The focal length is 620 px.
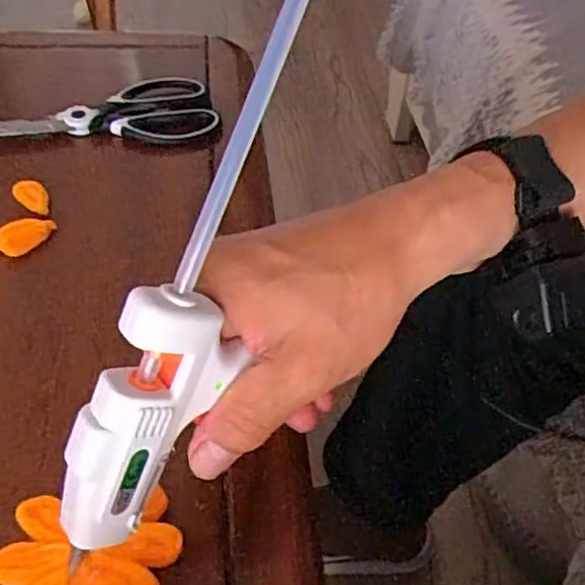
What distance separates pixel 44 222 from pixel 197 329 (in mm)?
244

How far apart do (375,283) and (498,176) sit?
3.19 inches

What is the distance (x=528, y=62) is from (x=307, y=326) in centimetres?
56.2

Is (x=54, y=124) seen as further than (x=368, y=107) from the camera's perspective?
No

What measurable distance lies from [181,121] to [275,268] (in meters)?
0.31

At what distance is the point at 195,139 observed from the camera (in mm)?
509

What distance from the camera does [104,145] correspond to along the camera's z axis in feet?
1.66

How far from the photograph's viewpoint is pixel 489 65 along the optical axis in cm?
71.4

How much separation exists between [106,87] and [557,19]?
0.52 metres

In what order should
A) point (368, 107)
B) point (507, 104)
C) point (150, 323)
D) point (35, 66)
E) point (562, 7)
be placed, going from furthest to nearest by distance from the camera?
point (368, 107)
point (562, 7)
point (507, 104)
point (35, 66)
point (150, 323)

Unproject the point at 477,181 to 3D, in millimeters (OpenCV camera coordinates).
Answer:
(83, -49, 277)

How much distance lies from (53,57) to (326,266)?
0.46 metres

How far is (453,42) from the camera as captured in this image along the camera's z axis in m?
0.80

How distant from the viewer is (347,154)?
3.952 ft

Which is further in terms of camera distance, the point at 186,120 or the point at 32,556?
the point at 186,120

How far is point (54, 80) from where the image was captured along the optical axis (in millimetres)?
610

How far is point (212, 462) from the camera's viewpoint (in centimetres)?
26.1

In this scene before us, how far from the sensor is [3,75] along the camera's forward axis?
1.970 ft

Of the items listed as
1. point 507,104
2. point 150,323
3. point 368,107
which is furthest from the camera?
point 368,107

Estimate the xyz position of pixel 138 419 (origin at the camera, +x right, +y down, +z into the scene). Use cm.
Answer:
(-5.8, 4.8, 23.5)

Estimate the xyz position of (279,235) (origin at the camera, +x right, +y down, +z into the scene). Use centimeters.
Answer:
(-0.5, -2.4, 26.1)

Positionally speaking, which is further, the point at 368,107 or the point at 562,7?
the point at 368,107

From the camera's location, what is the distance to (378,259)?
255 mm
